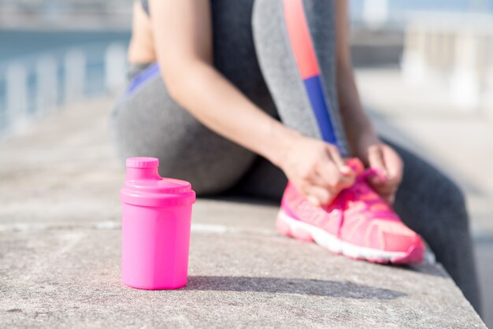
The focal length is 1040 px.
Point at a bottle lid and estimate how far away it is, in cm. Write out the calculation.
Pixel: (153, 186)
Endpoints: (127, 176), (194, 200)
Span in pixels = sqrt((194 - 127)^2 + (200 - 176)^2) = 71 px
True span ≈ 9.2 cm
Depth = focal length * true span / span in pixels = 1040 * 9.2 / 71 = 134.8 cm
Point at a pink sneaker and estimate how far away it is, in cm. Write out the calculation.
Pixel: (351, 223)
Endpoints: (282, 205), (422, 242)
Span in pixels = sqrt((422 - 282)^2 + (242 - 205)^2) = 145 px
True span ≈ 22.2 cm
Depth = focal length * true span / span in pixels = 1040 * 22.2 / 145 = 159.2 cm
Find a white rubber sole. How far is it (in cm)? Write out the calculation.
Pixel: (335, 242)
Endpoints: (276, 223), (413, 261)
Span in pixels = sqrt((413 - 276)^2 + (261 - 223)^2) = 142 px
True span ≈ 22.3 cm
Depth = focal length * true span / span in pixels = 1040 * 22.3 / 142 = 163.3 cm
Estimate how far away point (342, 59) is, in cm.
190.3
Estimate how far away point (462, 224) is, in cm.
183.4
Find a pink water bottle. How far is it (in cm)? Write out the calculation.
Pixel: (154, 227)
Endpoints: (151, 157), (157, 288)
Span in pixels = sqrt((157 - 151)^2 + (288 - 157)^2) = 131 px
True span ≈ 16.9 cm
Depth = focal length * true span / span in pixels = 1040 * 16.9 / 131 = 134.2 cm
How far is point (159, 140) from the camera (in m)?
1.822
